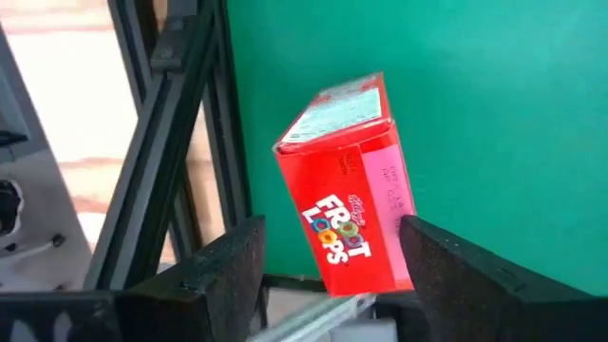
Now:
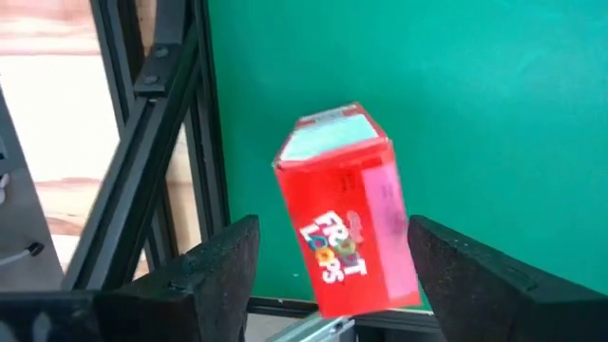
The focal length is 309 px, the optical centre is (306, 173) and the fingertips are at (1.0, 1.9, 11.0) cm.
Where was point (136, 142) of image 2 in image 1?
[154, 123]
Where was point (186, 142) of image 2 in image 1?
[205, 119]
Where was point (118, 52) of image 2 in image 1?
[131, 25]
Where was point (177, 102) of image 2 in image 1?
[194, 77]
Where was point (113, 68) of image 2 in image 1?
[128, 43]
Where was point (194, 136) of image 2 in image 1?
[212, 113]
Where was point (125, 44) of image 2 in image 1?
[138, 15]
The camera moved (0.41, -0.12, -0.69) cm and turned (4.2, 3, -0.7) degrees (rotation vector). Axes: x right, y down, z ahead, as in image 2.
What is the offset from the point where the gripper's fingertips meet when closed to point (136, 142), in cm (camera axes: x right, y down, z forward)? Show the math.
In image 1: (154, 123)
Lens distortion: small
With the camera's turn undone = (154, 123) rotated by (-4.2, -3, 0.7) degrees = (135, 143)
Shift in x = 135 - 136 = -1 px, too small to triangulate
Depth ≈ 15.6 cm
Right of the camera = (x - centre x) · depth / focal length = (136 - 306) · 15.6 / 309 = -8.6 cm
Down from the camera = (y - centre y) · depth / focal length = (142 - 173) · 15.6 / 309 = -1.6 cm
From the fingertips = (right, down, depth) - fingertips = (-8.6, -1.6, 15.6) - (1.0, 1.9, 11.0) = (-9.6, -3.5, 4.6) cm
Between the fingers? no
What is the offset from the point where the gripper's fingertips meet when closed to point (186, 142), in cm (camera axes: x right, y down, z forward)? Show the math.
In image 1: (205, 119)
Lens distortion: small
With the camera's turn undone = (205, 119) rotated by (-4.2, -3, 0.7) degrees = (188, 140)
Shift in x = 188 - 186 = 2 px, too small to triangulate
Depth ≈ 23.1 cm
Right of the camera = (x - centre x) · depth / focal length = (186 - 306) · 23.1 / 309 = -9.0 cm
Down from the camera = (y - centre y) · depth / focal length = (142 - 173) · 23.1 / 309 = -2.3 cm
From the fingertips = (right, down, depth) - fingertips = (-9.0, -2.3, 23.1) - (1.0, 1.9, 11.0) = (-10.0, -4.2, 12.1) cm
Between the fingers? no
